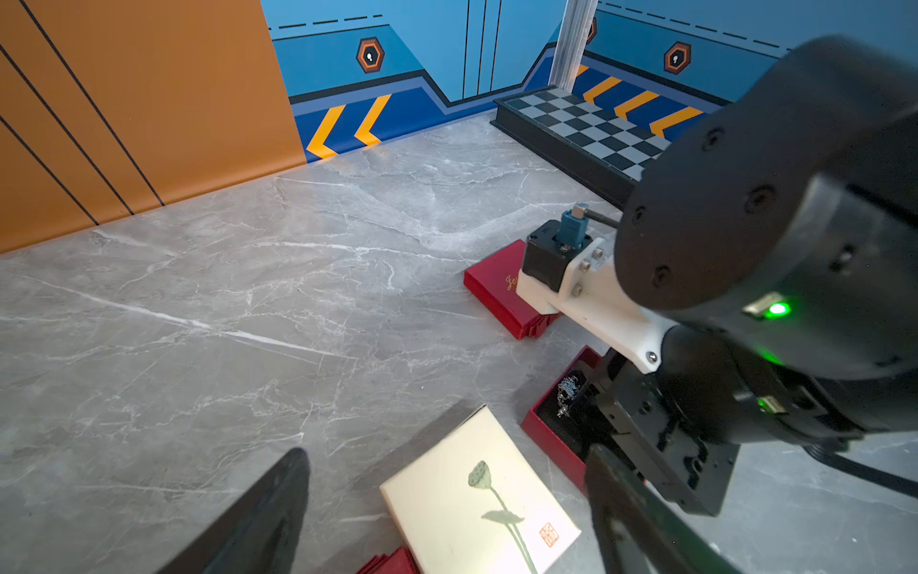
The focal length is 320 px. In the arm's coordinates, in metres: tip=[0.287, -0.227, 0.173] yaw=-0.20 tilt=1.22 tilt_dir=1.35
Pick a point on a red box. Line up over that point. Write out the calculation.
Red box: at (492, 276)
Where the gripper would land: (436, 532)
Error right in the image ~ 0.053 m
Error up in the image ~ 0.207 m
Image right, in the arm's axes = (cos(yaw), sin(yaw)) = (cos(-0.20), sin(-0.20)) = (0.980, -0.199)
Image up, in the arm's axes = (-sin(yaw), cos(yaw)) = (0.199, 0.980)
Move = error right * image right + error up * image up = 0.053 * (0.980, -0.199) + 0.207 * (0.199, 0.980) = (0.093, 0.192) m
Goal = tip + move = (0.287, -0.227) + (0.093, 0.192) = (0.380, -0.035) m
Length of the move = sqrt(0.093**2 + 0.192**2) = 0.213 m
Lined up before the move (within 0.02 m)? 0.213 >= 0.02, so no
